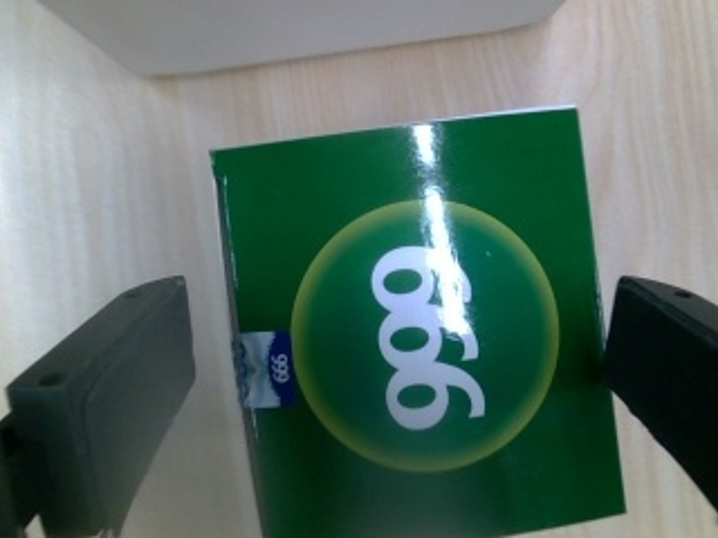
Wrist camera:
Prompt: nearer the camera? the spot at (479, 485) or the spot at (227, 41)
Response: It's the spot at (479, 485).

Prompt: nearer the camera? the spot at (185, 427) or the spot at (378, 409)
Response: It's the spot at (378, 409).

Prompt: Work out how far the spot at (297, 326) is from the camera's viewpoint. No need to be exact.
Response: Roughly 99 mm.

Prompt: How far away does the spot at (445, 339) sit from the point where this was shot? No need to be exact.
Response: Depth: 99 mm.

